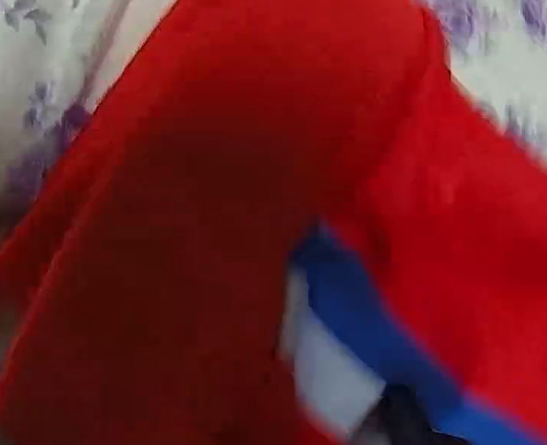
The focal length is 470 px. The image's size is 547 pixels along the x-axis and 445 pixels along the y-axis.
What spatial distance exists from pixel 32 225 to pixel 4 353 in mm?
28

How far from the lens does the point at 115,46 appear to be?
9.8 cm

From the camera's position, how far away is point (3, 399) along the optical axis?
5.6 centimetres

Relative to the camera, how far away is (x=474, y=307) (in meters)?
0.119

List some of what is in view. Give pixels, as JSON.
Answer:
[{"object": "red pants", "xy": [246, 142]}]

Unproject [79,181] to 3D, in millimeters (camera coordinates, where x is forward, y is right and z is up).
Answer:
(84, -37, 9)

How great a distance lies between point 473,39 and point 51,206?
5.98 inches

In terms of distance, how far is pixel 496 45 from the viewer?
0.159 meters

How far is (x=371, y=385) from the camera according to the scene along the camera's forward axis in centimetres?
10.4

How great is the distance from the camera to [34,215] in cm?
8.2

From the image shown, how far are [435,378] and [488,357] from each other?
23 millimetres

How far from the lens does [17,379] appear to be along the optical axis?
0.057 meters

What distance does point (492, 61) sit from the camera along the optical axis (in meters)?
0.157

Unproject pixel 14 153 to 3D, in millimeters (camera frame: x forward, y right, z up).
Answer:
(87, -54, 16)

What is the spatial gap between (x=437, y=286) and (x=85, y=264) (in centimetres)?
8.6

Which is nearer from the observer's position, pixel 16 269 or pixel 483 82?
pixel 16 269

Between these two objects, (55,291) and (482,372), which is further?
(482,372)

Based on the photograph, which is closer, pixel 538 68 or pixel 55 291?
pixel 55 291
